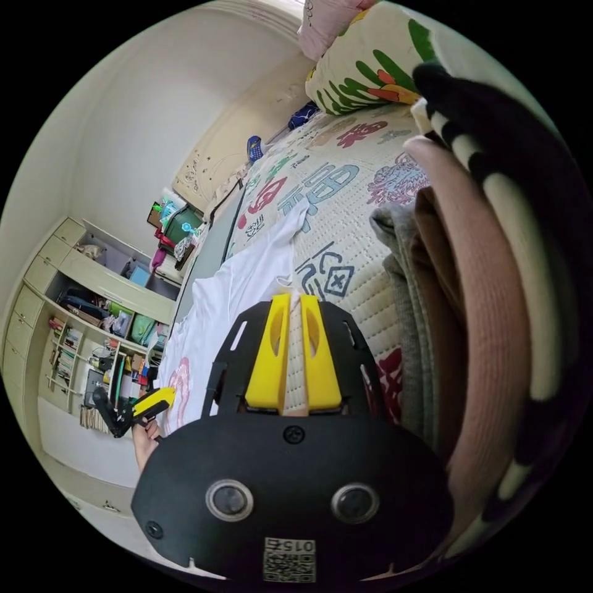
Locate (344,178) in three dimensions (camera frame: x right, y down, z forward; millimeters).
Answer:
(104, -270, 321)

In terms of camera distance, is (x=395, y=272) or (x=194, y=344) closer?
(x=395, y=272)

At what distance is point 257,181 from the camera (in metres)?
1.087

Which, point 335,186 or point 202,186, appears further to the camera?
point 202,186

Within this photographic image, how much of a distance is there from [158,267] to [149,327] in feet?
4.305

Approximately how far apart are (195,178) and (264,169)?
80.78 inches

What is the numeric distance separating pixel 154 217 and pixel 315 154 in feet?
11.819

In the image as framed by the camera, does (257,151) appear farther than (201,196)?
No

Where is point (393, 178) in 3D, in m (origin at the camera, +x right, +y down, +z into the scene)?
(0.164, -0.210, 0.229)

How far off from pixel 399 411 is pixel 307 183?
530 mm

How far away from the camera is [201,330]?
47.5 cm

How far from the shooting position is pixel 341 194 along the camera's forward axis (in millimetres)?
305

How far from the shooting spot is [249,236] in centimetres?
54.6

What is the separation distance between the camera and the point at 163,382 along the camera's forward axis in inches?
27.73

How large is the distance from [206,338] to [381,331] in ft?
1.390

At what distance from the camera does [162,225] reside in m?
2.548

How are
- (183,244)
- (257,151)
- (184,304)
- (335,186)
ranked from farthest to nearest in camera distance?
(183,244) → (257,151) → (184,304) → (335,186)

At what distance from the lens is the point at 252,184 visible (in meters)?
1.135

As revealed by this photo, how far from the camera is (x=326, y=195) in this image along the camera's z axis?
33.8cm

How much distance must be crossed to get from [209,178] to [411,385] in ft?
10.974

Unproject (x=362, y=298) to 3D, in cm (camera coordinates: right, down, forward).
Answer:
(7.8, -0.4, 20.0)

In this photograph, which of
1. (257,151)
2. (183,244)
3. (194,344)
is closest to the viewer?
(194,344)

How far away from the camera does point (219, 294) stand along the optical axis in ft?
1.561
